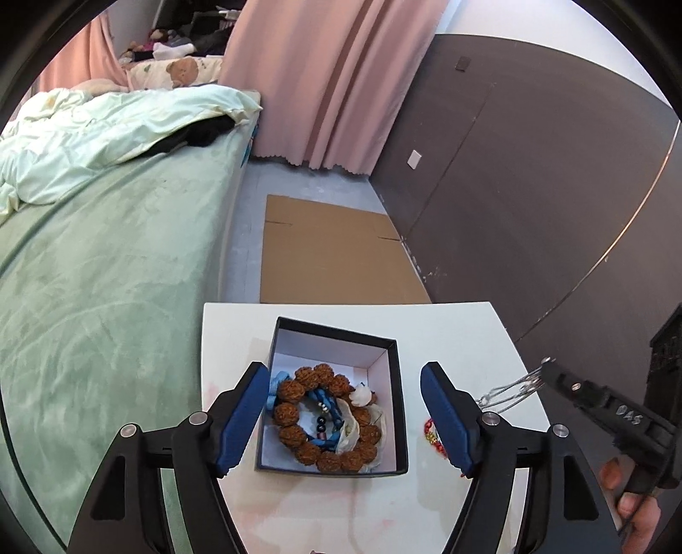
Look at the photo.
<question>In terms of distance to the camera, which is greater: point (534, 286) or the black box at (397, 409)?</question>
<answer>Point (534, 286).</answer>
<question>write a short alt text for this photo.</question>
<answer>a two-fingered gripper reaches toward an open box of beaded jewelry on a white table in a bedroom.</answer>
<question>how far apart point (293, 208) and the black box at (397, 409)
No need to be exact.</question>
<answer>About 1.13 m.</answer>
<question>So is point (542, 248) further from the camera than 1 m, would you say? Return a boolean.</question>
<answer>False</answer>
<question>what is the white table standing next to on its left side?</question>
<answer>it's next to a bed with a green sheet.</answer>
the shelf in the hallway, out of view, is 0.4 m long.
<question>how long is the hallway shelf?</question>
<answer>0.4 m</answer>
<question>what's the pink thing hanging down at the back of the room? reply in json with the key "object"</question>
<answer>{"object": "curtain"}</answer>
